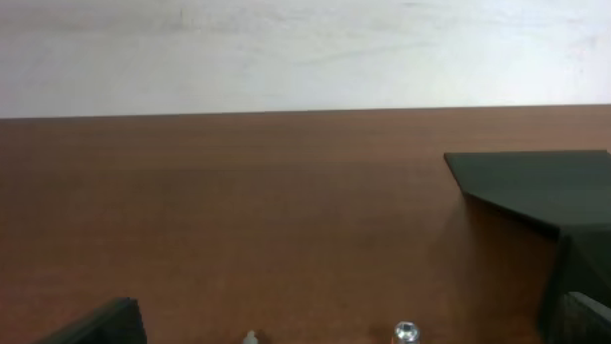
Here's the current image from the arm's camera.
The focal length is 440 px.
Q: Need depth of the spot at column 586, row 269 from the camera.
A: 24 cm
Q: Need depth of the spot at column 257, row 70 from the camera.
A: 63 cm
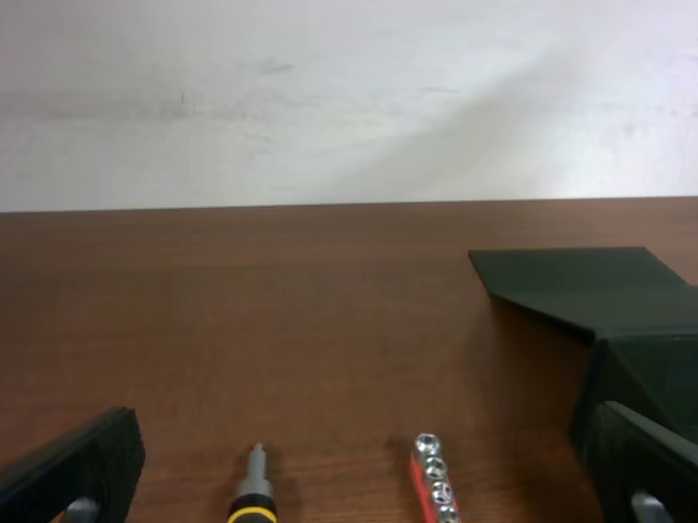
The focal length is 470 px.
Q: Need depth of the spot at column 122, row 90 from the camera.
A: 58 cm
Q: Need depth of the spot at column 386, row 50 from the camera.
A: 56 cm
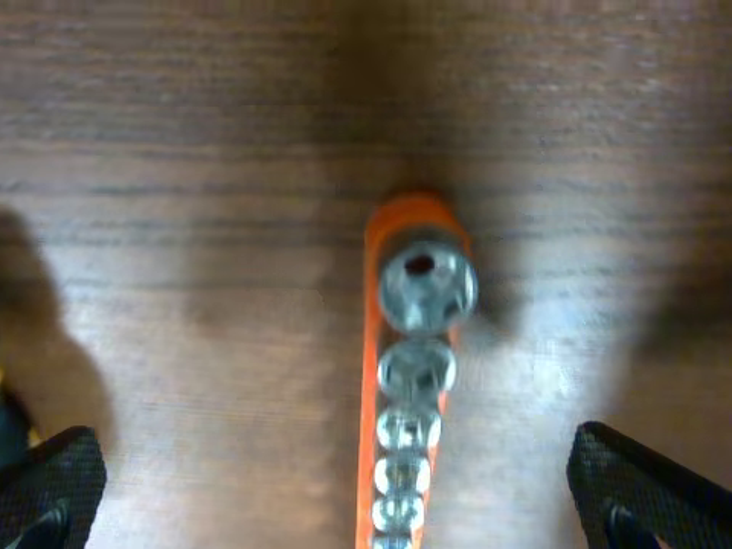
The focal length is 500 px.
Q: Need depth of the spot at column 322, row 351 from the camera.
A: 11 cm
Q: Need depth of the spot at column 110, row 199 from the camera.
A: 9 cm
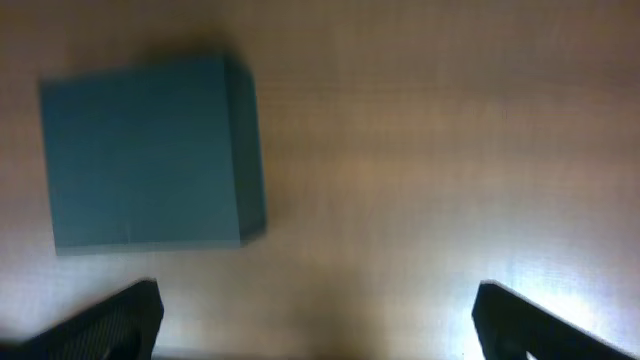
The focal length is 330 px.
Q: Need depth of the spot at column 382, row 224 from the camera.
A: 36 cm
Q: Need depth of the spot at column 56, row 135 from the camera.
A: 33 cm
